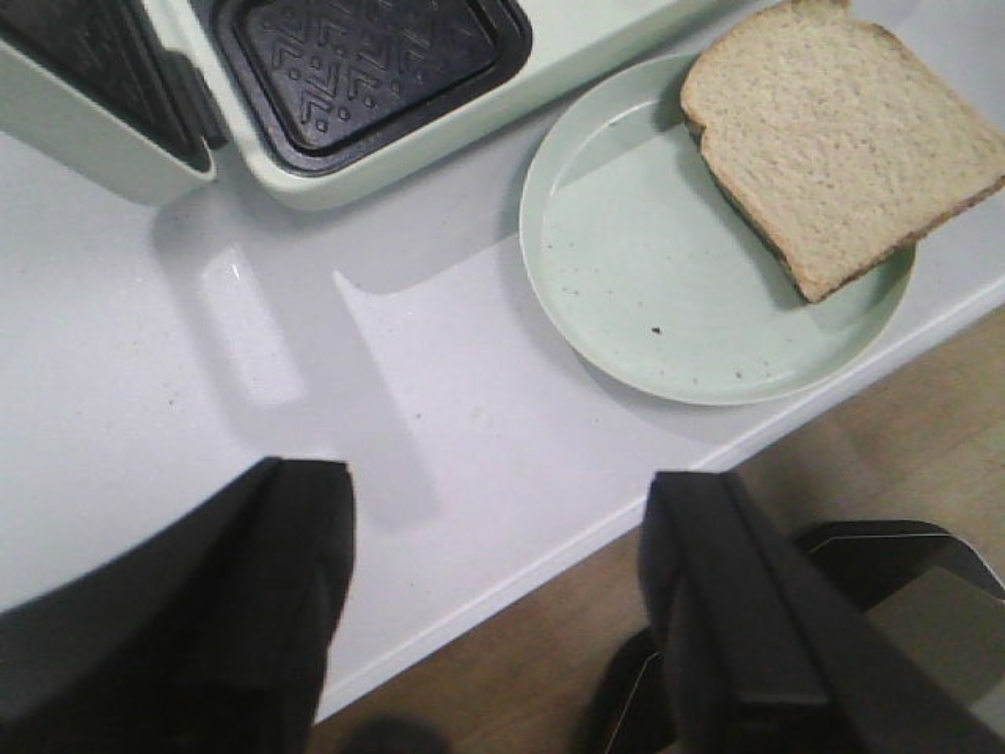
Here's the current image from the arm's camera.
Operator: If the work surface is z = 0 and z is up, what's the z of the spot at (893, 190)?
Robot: 3.0 centimetres
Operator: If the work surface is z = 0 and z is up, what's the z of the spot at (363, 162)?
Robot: 6.0 centimetres
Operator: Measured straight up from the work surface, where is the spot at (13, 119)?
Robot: 17.1 centimetres
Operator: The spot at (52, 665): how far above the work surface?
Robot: 30.0 centimetres
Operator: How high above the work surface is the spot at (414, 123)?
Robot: 6.0 centimetres
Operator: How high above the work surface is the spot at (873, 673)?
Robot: 28.5 centimetres
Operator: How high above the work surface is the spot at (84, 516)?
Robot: 0.0 centimetres
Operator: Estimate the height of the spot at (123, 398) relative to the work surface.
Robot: 0.0 centimetres
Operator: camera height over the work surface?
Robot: 36.6 centimetres
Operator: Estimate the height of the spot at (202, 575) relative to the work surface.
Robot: 28.4 centimetres
